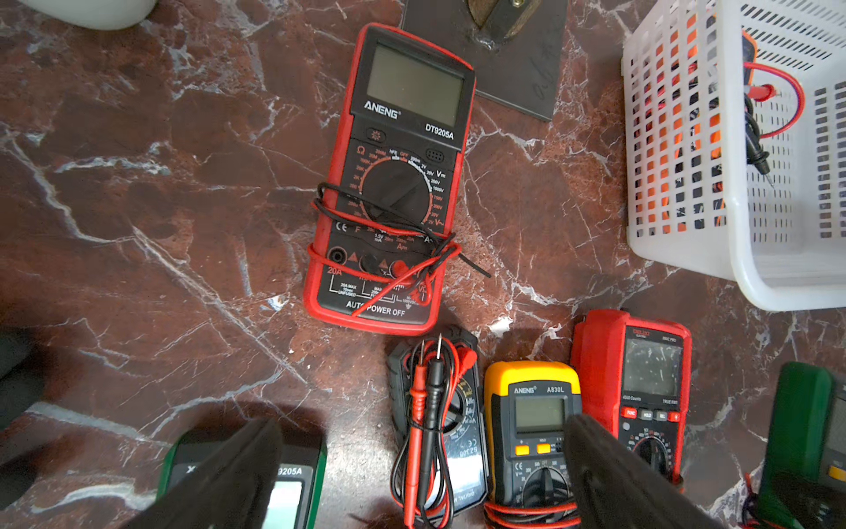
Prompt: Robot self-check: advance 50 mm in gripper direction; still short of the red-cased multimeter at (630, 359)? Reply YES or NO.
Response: YES

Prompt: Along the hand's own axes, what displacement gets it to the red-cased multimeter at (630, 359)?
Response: right by 158 mm, down by 74 mm, forward by 107 mm

